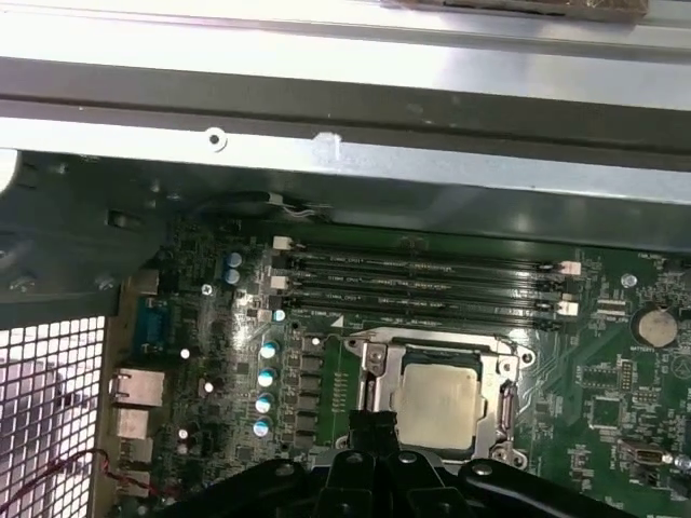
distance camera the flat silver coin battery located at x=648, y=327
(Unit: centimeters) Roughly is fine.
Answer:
22
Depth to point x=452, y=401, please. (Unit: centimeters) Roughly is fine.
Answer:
22
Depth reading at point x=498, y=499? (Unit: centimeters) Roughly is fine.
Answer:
10
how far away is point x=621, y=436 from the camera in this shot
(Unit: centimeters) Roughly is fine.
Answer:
23
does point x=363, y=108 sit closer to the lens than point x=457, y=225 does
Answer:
yes
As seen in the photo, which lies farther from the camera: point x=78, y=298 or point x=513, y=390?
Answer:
point x=513, y=390
